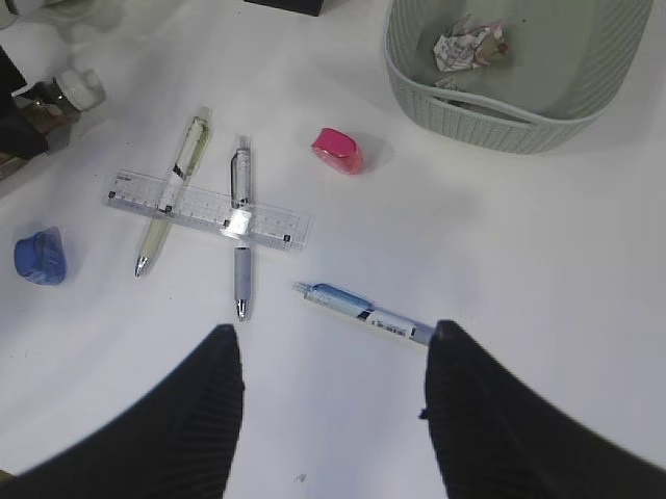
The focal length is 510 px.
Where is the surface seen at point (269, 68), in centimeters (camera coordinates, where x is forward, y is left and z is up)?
(43.8, 5.7, 13.9)

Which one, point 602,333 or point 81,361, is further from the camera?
point 81,361

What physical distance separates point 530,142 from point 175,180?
271 millimetres

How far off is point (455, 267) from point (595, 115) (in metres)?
0.14

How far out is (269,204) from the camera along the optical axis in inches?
16.09

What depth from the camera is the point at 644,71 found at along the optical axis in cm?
39.6

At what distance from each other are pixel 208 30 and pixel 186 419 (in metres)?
0.44

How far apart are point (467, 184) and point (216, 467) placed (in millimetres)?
330

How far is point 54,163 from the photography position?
1.447 ft

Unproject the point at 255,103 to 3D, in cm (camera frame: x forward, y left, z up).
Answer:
(43.1, 6.7, 10.7)

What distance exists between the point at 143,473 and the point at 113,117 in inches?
17.12

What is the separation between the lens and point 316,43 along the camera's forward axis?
0.44 m

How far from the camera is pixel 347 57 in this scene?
0.43 metres

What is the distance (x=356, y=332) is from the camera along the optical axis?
377 mm

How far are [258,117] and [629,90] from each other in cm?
29.1

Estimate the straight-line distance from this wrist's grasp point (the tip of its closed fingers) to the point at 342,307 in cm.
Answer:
25.6

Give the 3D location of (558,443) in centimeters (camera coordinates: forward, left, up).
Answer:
(7.1, -3.1, -3.0)

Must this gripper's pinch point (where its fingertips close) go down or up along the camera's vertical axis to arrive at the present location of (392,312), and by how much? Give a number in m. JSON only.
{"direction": "down", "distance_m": 0.035}

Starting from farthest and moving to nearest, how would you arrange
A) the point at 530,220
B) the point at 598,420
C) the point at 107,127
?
1. the point at 107,127
2. the point at 530,220
3. the point at 598,420

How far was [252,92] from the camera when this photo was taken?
434mm

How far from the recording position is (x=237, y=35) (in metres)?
0.45

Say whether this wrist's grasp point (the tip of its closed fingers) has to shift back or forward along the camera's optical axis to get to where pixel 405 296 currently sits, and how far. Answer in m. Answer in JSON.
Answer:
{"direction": "forward", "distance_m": 0.258}

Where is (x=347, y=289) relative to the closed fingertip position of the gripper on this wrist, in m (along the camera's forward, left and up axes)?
(0.264, -0.010, -0.019)

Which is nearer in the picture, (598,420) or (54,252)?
(598,420)

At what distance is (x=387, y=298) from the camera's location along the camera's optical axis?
380 mm

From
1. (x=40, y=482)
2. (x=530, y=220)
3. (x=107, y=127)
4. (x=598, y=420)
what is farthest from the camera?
(x=107, y=127)
